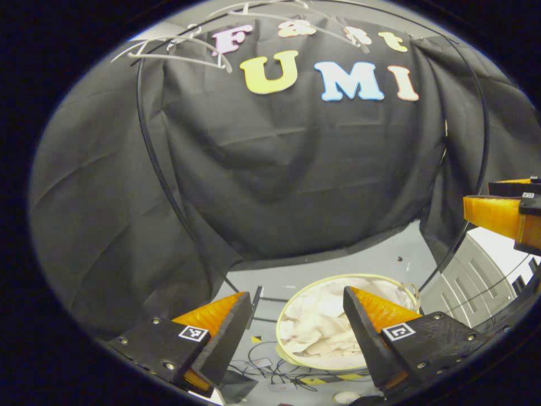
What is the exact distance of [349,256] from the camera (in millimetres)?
1030

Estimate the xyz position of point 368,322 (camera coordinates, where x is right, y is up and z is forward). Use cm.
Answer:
(5.9, -8.7, 7.8)

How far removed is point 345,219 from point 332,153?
44.1 cm

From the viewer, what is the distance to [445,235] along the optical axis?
0.778 meters

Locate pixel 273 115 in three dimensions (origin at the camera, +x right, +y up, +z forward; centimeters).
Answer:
(-0.1, 44.7, 73.1)

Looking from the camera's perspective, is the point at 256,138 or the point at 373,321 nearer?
the point at 373,321

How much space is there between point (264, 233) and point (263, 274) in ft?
1.055

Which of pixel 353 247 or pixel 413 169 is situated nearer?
pixel 413 169

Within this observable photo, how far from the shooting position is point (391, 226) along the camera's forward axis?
0.994 meters

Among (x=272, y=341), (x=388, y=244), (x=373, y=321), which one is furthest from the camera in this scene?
(x=388, y=244)

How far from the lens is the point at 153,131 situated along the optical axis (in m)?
0.700

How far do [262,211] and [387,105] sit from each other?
0.909 meters

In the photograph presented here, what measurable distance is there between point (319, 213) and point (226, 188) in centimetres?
51.3

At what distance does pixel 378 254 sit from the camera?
0.974 meters

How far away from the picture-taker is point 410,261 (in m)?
0.857

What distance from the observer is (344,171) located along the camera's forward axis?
80.4cm

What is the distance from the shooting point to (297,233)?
3.395ft

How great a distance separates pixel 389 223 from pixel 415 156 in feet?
1.687

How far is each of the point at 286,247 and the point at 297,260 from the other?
0.126 meters

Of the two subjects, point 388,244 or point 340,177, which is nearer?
point 340,177

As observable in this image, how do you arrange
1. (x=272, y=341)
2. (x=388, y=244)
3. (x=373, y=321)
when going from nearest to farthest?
(x=373, y=321)
(x=272, y=341)
(x=388, y=244)

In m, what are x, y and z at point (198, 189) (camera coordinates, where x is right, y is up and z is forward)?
(-0.392, 0.084, 0.915)

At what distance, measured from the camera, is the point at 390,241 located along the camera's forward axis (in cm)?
101.2
